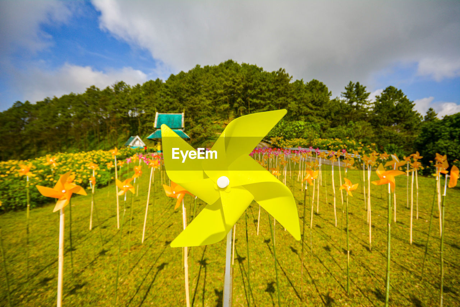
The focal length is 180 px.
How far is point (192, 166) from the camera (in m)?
0.772
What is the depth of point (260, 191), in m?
0.754
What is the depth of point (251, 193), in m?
0.762
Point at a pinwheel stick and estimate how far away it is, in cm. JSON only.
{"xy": [442, 245], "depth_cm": 91.0}
